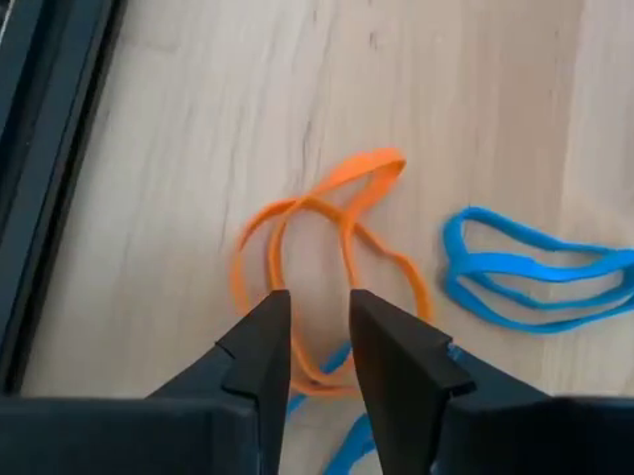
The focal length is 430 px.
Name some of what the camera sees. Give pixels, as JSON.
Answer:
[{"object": "orange band", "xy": [322, 264]}, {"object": "blue band", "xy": [551, 272]}]

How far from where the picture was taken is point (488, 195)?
5.91 inches

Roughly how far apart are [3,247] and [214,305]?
0.177 feet

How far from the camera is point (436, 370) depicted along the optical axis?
6.7 centimetres

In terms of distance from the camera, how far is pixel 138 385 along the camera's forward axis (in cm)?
11.2

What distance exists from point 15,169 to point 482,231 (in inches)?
5.41

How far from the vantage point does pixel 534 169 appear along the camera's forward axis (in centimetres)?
15.7

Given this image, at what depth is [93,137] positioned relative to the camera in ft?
0.38

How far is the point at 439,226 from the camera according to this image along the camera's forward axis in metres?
0.14

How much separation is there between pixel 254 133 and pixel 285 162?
13 mm

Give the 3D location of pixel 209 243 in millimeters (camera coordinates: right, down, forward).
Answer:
(-31, 2, 122)

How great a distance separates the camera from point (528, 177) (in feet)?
0.51

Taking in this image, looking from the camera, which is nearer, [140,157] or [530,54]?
[140,157]

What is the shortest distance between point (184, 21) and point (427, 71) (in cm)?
8.1

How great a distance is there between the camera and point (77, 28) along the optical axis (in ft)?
0.34

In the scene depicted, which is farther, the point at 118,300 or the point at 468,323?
the point at 468,323

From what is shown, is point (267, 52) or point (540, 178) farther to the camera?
point (540, 178)

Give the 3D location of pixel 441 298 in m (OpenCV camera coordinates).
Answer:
(0.040, 0.020, 0.141)
